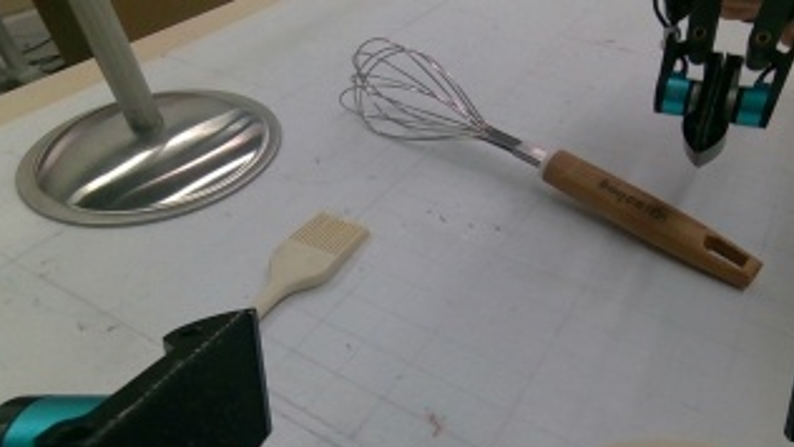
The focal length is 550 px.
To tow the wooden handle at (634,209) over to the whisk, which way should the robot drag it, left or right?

Left

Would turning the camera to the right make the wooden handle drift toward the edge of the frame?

No

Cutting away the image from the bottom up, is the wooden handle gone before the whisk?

Yes

